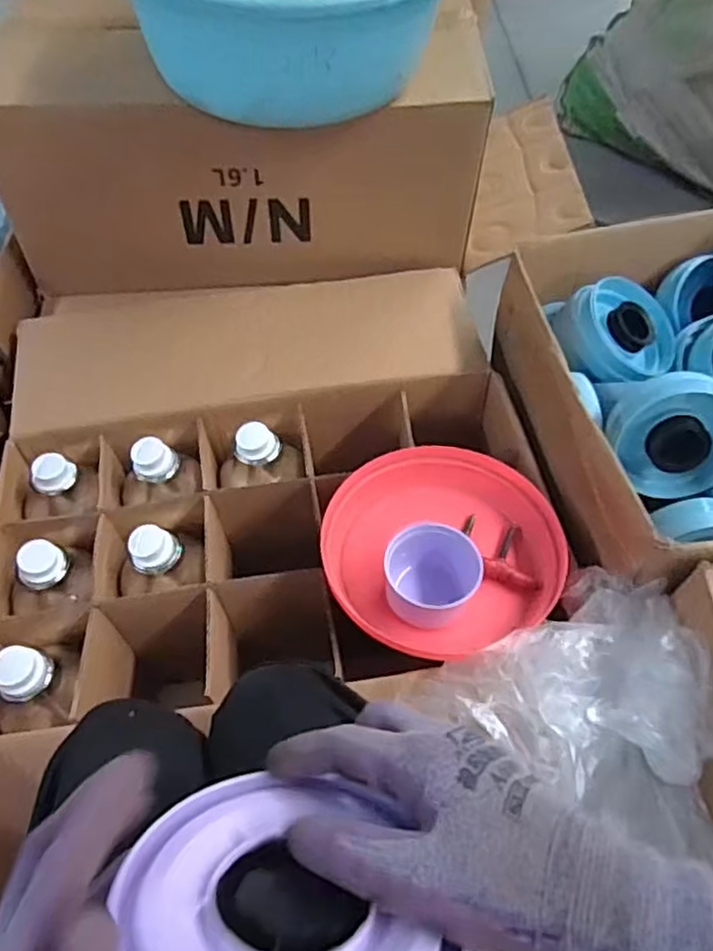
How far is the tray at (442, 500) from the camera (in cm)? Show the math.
Endpoints: (320, 555), (570, 555)
Actual span ≈ 24.9 cm
Span in pixels = 570 − 320 = 250 px
Focal length ≈ 680 px
Distance = focal length × actual span / span in pixels = 680 × 24.9 / 250 = 67.7 cm
